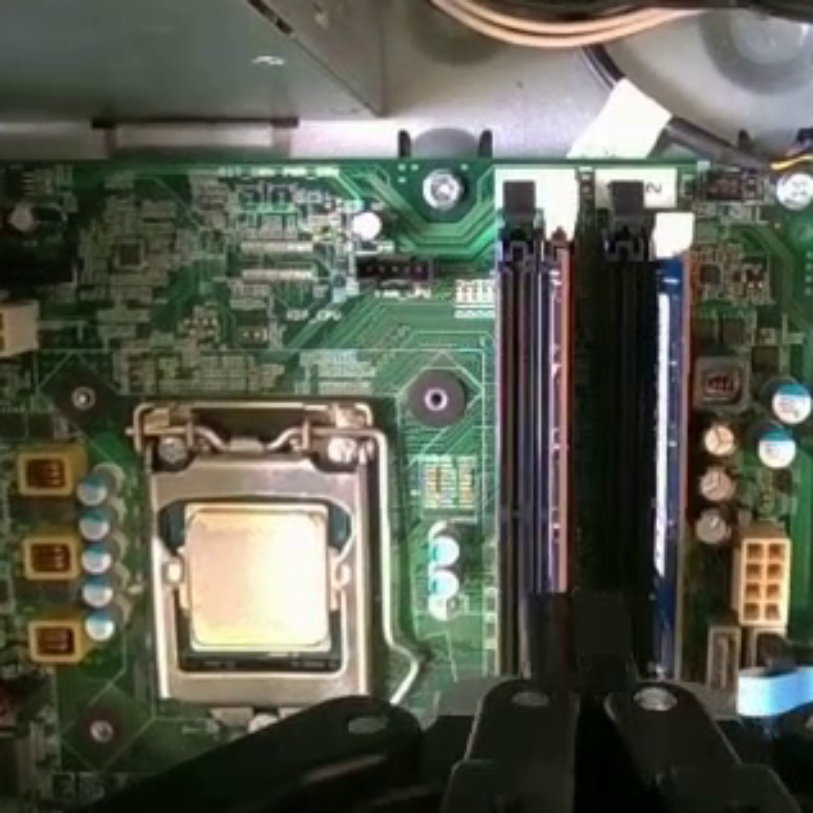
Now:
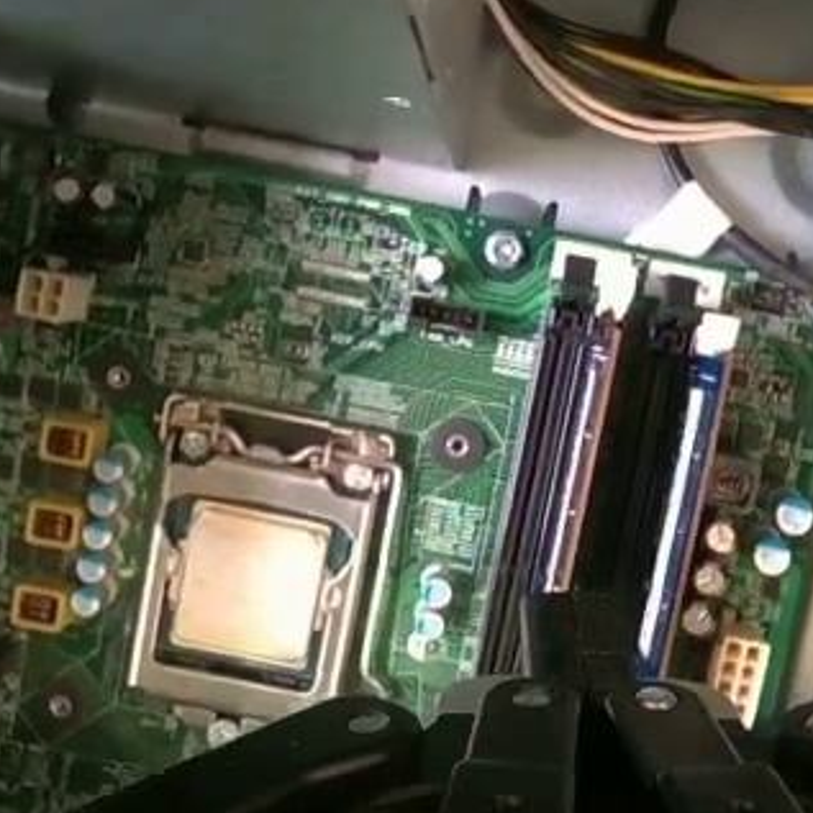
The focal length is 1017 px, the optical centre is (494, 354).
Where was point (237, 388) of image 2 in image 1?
[203, 385]
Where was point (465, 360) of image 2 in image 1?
[426, 311]
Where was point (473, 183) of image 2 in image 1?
[400, 128]
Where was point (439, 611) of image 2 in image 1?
[451, 568]
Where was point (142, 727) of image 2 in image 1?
[185, 735]
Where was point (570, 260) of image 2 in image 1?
[508, 187]
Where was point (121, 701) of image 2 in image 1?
[159, 714]
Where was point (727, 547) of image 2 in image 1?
[727, 449]
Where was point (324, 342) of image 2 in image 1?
[280, 321]
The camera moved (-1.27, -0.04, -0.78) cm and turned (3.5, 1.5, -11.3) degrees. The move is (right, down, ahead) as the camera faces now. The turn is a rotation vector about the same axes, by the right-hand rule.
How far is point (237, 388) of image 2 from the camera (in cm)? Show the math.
Same point in image 1: (203, 385)
Lens distortion: small
Corrected for the turn = (203, 385) rotated by (-3.5, -1.5, 11.3) degrees = (167, 387)
Parallax in x = 167 − 237 = -70 px
Pixels from centre = 167 − 494 = -327 px
Depth = (focal length × move right − pixels from centre × move ahead) / parallax = (1017 × (-1.27) − (-327) × (-0.78)) / (-70) = (-1291.59 − 255.06) / (-70) = -1546.65 / (-70) = 22.1 cm
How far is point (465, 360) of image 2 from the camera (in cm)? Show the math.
Same point in image 1: (426, 311)
Lens distortion: small
Corrected for the turn = (426, 311) rotated by (-3.5, -1.5, 11.3) degrees = (403, 358)
Parallax in x = 403 − 465 = -62 px
Pixels from centre = 403 − 494 = -91 px
Depth = (focal length × move right − pixels from centre × move ahead) / parallax = (1017 × (-1.27) − (-91) × (-0.78)) / (-62) = (-1291.59 − 70.98) / (-62) = -1362.57 / (-62) = 22.0 cm
